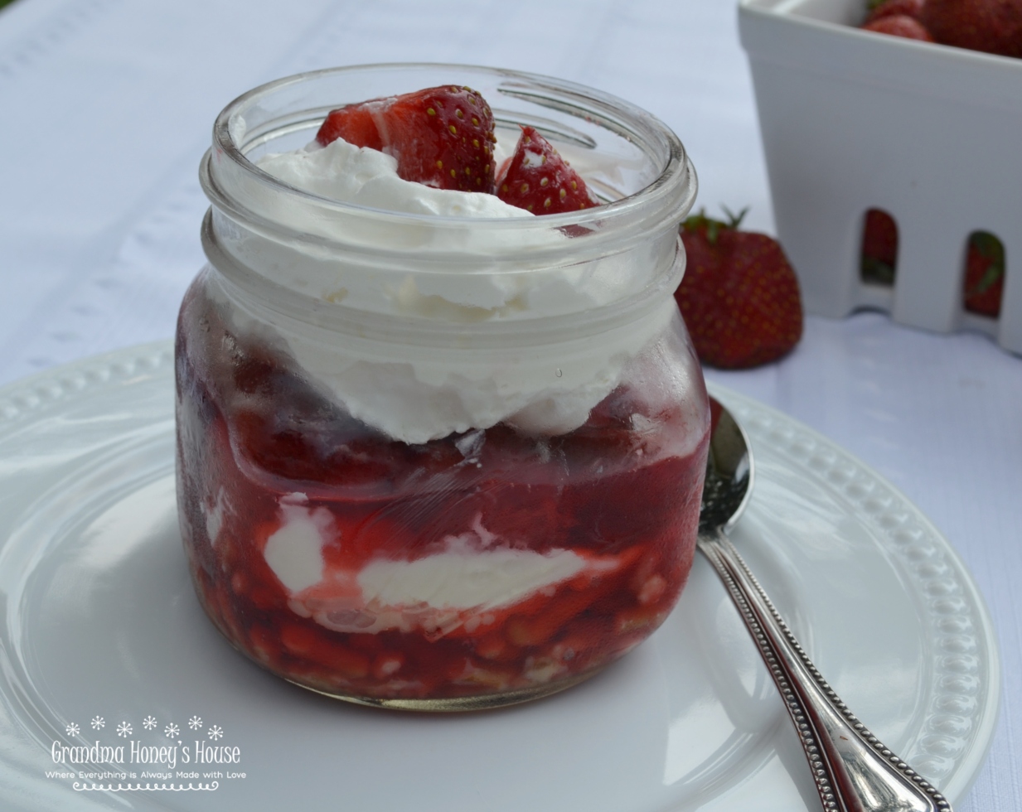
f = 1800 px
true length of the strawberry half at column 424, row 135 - 28 mm
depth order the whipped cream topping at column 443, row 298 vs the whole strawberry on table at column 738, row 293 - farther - The whole strawberry on table
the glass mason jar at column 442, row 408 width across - 84 mm
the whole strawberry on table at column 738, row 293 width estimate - 30 mm
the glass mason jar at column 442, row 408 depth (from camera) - 277 mm
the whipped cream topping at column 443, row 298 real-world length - 70 mm
